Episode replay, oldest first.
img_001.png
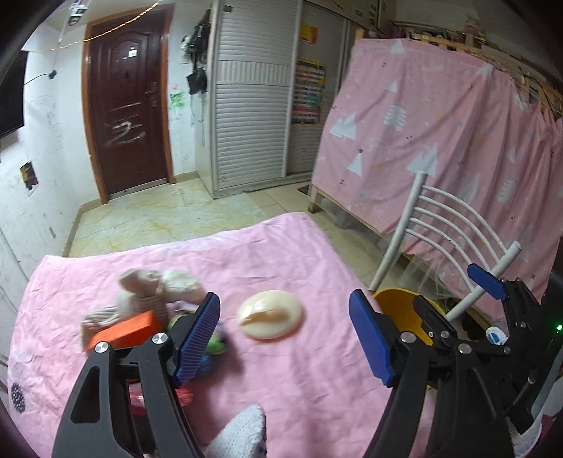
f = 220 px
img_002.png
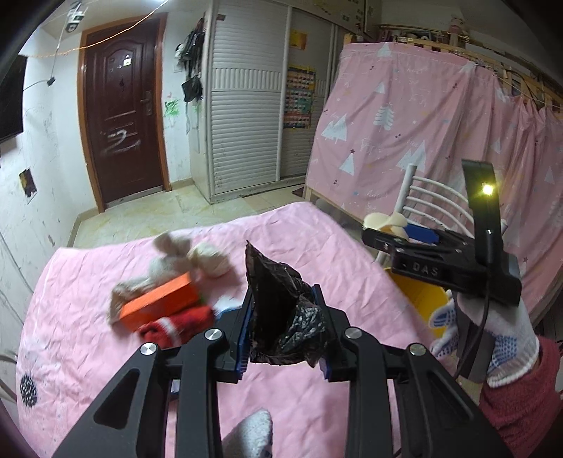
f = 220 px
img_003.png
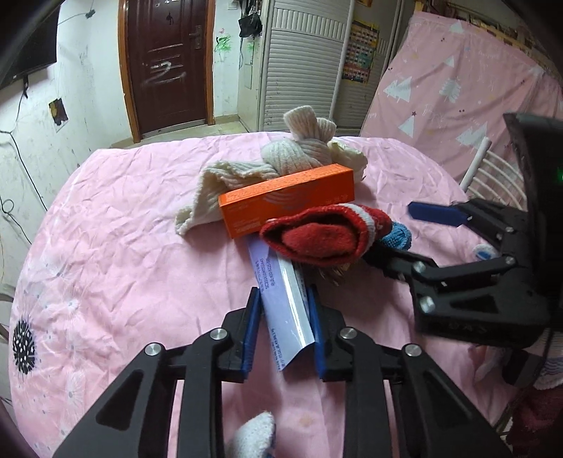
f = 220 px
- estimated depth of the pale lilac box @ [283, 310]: 10.0 cm.
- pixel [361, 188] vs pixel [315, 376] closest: Pixel [315, 376].
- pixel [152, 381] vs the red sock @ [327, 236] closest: Pixel [152, 381].
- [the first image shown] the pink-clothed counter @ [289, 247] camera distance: 32.0 cm.
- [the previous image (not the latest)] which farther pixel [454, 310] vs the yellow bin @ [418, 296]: The yellow bin @ [418, 296].
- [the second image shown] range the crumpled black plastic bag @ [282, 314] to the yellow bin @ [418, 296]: 53.6 cm.
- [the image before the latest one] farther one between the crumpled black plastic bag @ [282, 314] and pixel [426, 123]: Pixel [426, 123].
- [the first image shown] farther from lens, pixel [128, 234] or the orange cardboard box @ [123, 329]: Pixel [128, 234].
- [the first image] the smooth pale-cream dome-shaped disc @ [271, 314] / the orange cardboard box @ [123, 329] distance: 15.7 cm.
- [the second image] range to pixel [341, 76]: 122.6 cm.
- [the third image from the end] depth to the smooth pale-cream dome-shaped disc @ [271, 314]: 22.4 cm.
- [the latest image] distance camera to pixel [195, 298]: 12.0 cm.
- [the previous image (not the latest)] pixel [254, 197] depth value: 207.0 cm.
